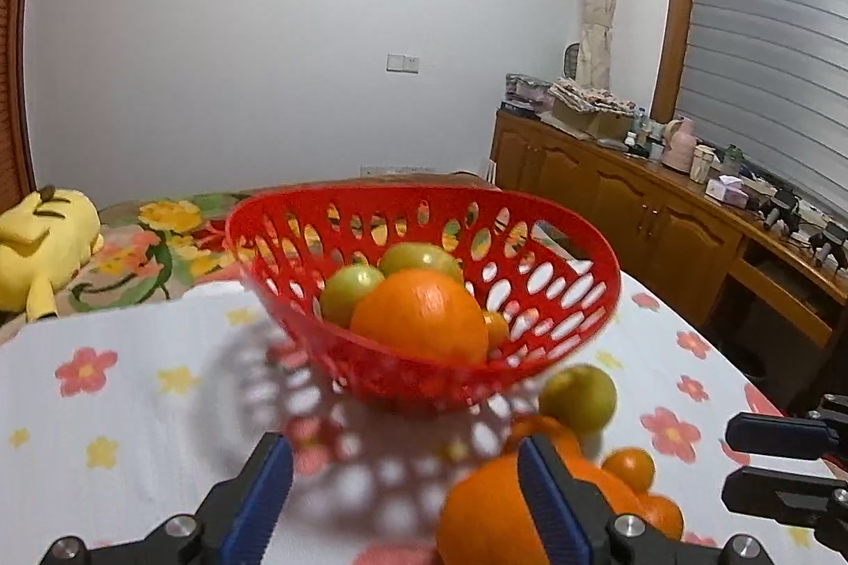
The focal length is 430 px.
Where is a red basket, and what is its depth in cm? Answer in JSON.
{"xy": [298, 232], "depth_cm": 31.2}
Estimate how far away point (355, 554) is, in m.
0.186
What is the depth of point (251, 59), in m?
1.565
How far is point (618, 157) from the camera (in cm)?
147.4
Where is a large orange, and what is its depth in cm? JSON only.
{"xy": [421, 314], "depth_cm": 22.7}
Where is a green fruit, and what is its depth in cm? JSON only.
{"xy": [351, 283], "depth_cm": 28.5}
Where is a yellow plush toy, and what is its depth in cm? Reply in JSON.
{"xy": [58, 236], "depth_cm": 67.5}
